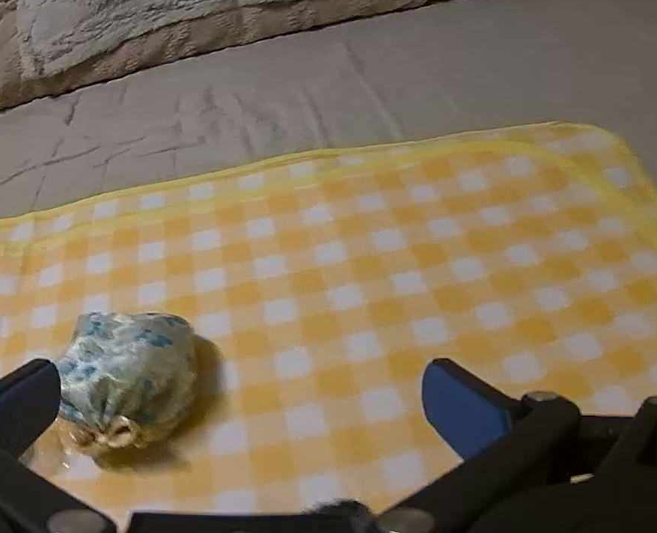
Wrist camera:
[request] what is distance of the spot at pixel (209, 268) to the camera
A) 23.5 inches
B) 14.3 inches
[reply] B
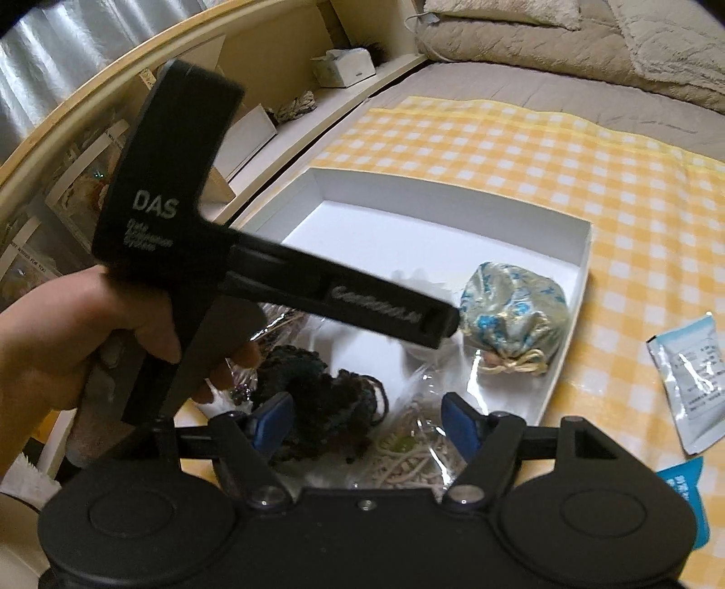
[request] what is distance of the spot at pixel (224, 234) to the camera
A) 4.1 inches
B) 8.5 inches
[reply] A
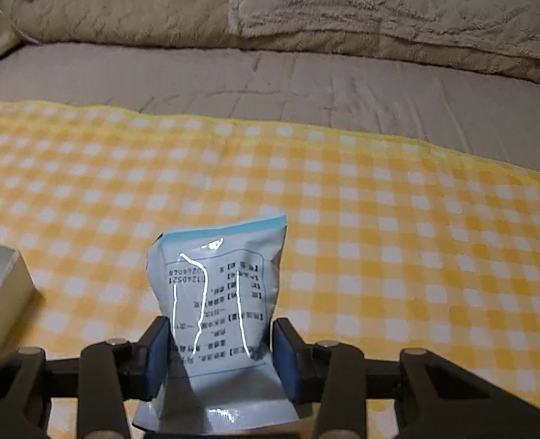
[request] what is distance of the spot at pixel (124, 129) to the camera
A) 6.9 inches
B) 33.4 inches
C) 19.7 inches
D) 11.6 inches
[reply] C
